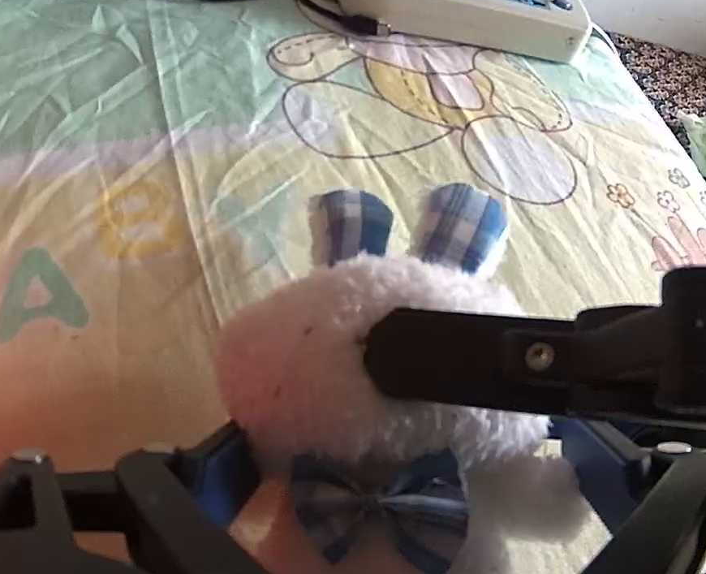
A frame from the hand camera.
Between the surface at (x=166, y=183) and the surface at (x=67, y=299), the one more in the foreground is the surface at (x=67, y=299).
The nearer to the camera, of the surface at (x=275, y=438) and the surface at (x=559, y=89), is the surface at (x=275, y=438).
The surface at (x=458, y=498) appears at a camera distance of 12 cm.
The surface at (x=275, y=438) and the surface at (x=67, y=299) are 11 cm apart.
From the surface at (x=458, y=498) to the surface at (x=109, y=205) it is 17 cm.
